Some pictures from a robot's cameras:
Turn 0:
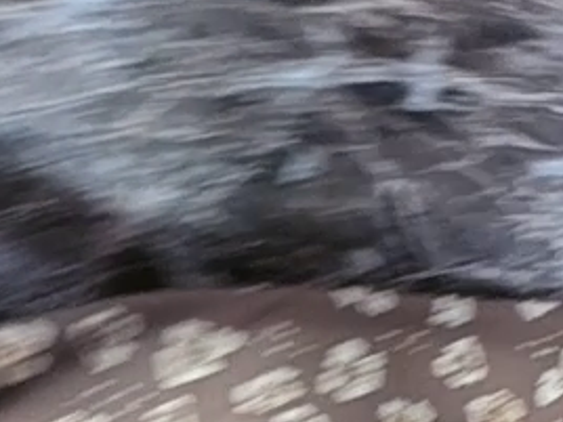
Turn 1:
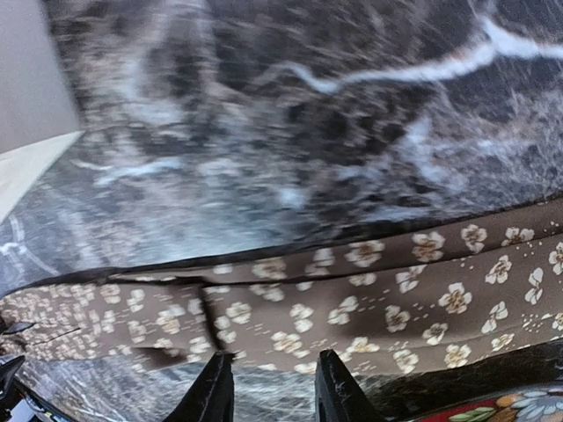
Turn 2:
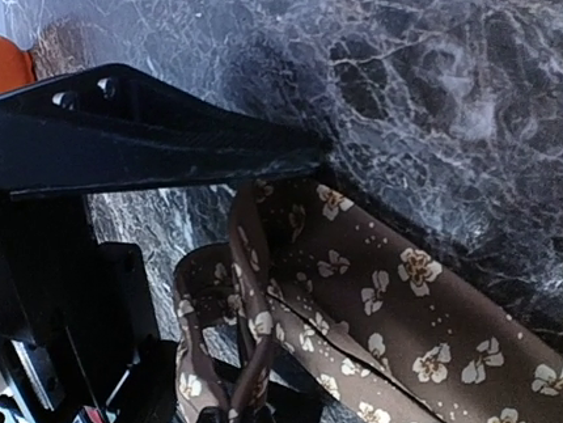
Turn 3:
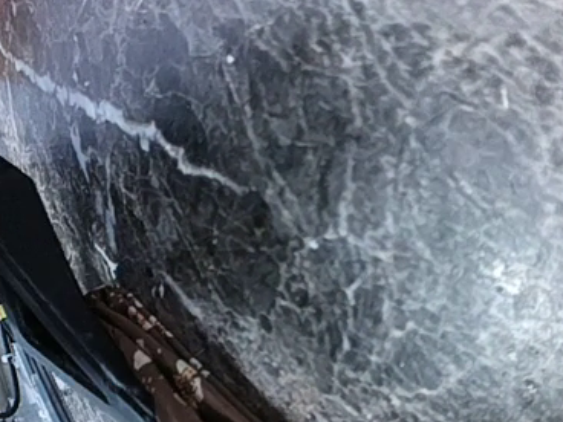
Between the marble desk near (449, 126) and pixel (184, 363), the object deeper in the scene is pixel (184, 363).
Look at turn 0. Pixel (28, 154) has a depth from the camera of 122 mm.
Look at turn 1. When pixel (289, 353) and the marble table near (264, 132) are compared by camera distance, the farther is pixel (289, 353).
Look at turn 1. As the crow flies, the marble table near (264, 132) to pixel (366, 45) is 39 mm.
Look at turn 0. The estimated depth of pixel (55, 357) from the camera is 112 mm.
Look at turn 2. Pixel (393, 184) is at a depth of 98 mm.
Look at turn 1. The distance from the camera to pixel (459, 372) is 103 mm.
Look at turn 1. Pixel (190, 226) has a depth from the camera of 109 mm.
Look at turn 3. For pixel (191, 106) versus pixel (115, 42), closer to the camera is pixel (191, 106).
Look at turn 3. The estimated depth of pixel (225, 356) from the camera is 106 mm.
